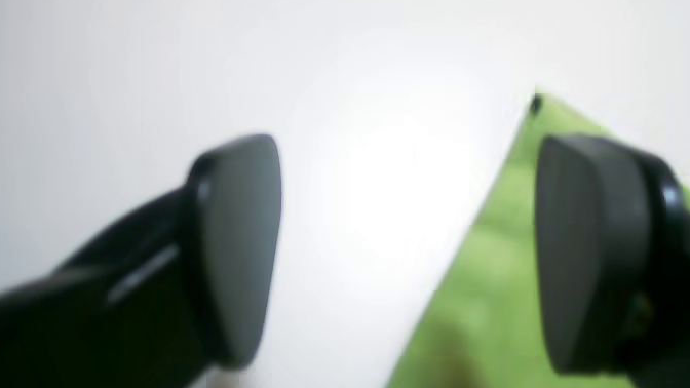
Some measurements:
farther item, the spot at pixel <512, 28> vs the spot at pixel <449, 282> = spot at pixel <512, 28>
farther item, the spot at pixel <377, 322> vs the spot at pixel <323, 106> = spot at pixel <323, 106>
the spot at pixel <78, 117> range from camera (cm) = 19.8
